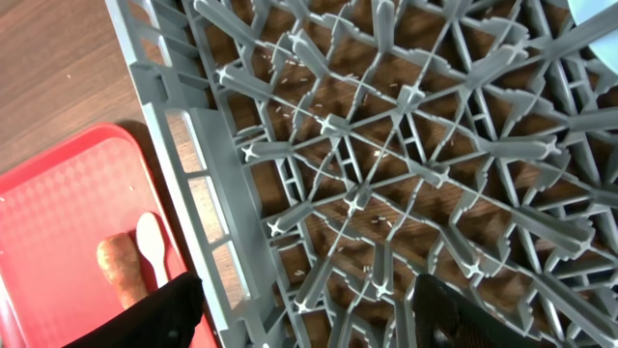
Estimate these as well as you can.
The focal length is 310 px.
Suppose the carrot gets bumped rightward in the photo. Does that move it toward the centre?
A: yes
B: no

A

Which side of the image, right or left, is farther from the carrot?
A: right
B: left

A

